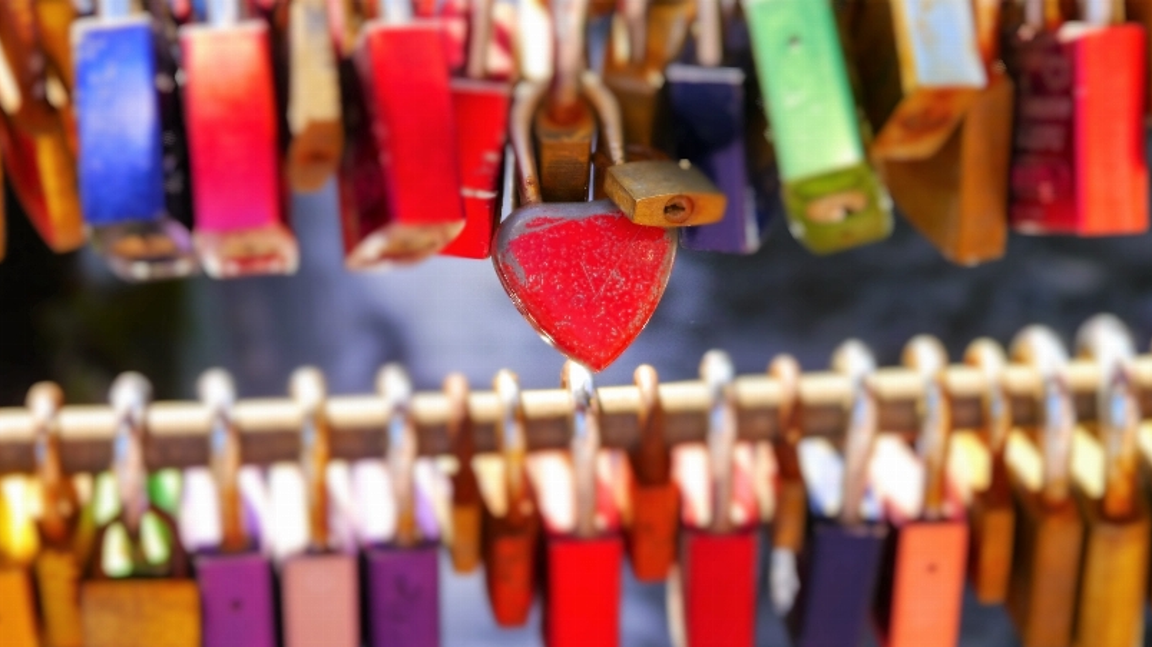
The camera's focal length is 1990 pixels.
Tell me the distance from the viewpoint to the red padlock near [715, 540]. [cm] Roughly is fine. 39 cm
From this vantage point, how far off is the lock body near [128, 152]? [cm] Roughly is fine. 31 cm
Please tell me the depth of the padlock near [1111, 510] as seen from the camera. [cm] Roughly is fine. 39 cm
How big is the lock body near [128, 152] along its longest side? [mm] 41 mm
